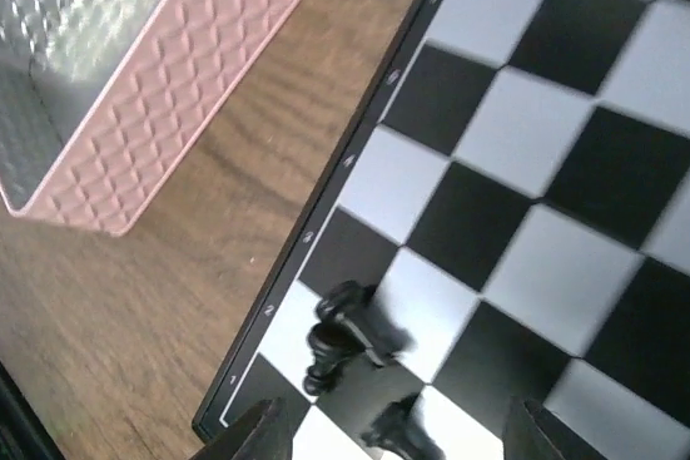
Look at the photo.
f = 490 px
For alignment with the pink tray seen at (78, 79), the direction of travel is left.
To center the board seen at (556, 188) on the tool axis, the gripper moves 4.6 centimeters to the right and 2.8 centimeters up.
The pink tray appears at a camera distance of 30.5 centimeters.
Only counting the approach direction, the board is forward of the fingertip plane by 6.4 centimeters.
